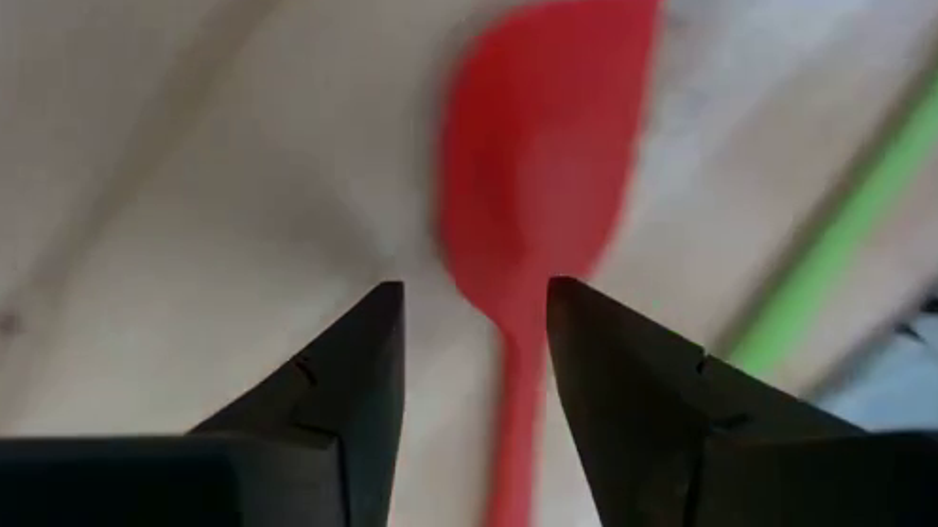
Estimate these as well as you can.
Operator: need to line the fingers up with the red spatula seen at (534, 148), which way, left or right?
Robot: Right.
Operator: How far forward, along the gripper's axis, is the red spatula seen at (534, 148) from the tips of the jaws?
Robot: 12 millimeters.
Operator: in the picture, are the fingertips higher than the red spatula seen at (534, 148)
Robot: No.
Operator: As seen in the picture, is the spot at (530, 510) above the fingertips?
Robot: No.
